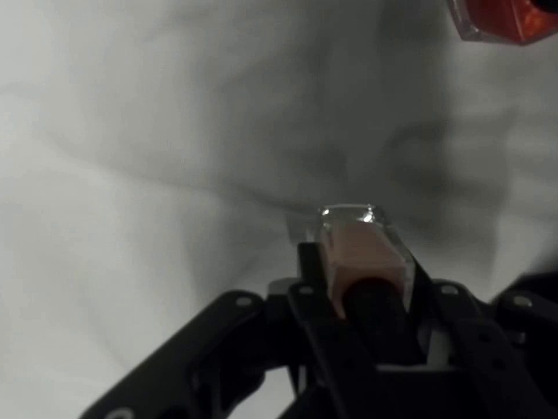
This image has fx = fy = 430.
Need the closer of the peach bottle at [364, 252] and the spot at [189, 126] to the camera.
the peach bottle at [364, 252]
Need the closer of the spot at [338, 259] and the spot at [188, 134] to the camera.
the spot at [338, 259]
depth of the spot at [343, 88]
approx. 16.7 cm
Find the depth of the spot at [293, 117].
approx. 17.1 cm
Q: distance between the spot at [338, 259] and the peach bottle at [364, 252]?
approx. 1.0 cm
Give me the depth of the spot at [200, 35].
approx. 15.8 cm
